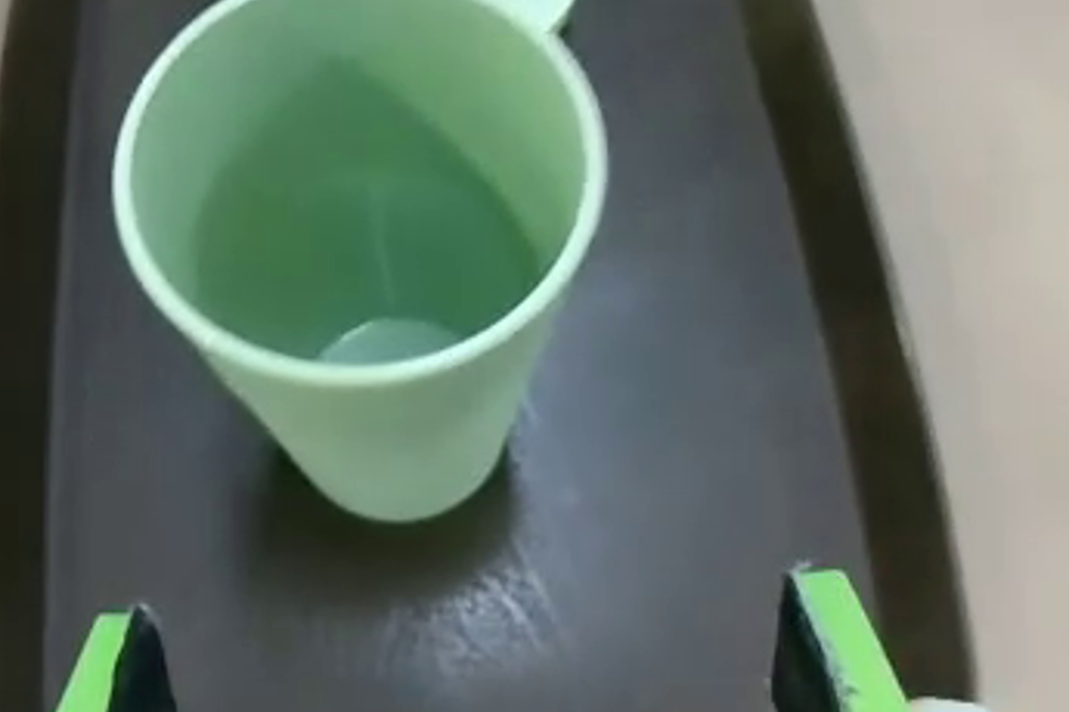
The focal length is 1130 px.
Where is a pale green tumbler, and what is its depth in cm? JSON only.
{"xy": [360, 162], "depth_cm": 27.1}
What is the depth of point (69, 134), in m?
0.39
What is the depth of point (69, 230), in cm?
37.7
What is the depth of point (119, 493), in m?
0.34
